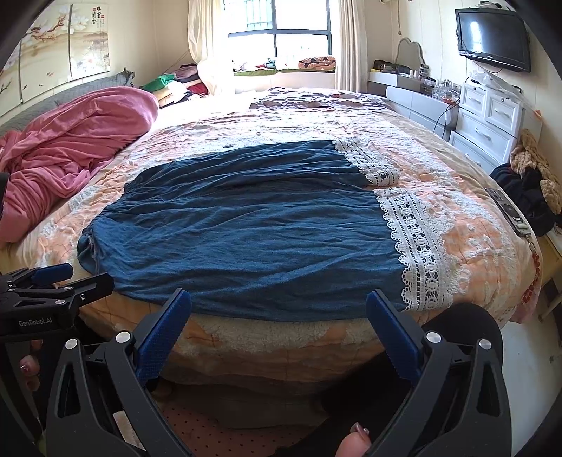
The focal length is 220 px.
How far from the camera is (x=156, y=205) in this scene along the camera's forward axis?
11.64 inches

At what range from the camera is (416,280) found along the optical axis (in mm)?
179

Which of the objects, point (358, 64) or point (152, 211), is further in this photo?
point (358, 64)

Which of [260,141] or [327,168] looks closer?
[327,168]

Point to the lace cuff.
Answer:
[418, 253]

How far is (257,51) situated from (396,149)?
3447 millimetres

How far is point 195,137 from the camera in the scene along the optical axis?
63.8cm

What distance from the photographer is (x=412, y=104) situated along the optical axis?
1.435 m

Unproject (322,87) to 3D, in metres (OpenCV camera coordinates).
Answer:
(0.606, -1.984, 2.456)

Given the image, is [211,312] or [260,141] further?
[260,141]

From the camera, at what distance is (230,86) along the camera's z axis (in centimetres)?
224.1

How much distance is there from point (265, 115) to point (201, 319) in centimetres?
78.6

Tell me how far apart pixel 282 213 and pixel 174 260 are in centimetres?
14.1

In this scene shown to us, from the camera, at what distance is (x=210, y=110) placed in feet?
3.397

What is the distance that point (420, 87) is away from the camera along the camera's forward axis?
152.5cm

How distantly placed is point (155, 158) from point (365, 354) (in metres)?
0.662

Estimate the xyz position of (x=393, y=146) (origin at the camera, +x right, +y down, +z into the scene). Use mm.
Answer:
(288, -214, 457)

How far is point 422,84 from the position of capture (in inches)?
58.23
